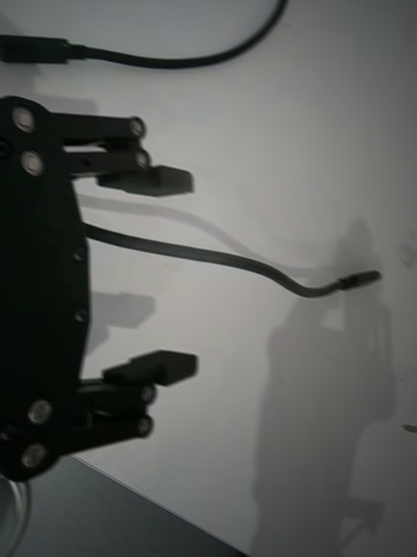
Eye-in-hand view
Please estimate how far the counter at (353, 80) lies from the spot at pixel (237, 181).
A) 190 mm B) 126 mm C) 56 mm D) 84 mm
B

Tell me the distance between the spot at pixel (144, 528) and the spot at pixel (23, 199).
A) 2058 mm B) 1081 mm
B

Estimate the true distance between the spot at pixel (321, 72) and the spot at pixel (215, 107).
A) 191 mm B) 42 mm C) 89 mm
C

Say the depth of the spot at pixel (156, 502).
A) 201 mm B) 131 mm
A

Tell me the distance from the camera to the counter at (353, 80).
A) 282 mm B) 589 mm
A

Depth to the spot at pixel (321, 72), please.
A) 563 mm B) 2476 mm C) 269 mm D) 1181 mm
C

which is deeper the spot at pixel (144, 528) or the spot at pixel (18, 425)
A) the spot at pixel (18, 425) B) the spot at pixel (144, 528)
B

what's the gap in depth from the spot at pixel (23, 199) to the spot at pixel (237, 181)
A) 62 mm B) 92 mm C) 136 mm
C

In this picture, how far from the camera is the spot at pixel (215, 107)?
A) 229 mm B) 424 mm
A

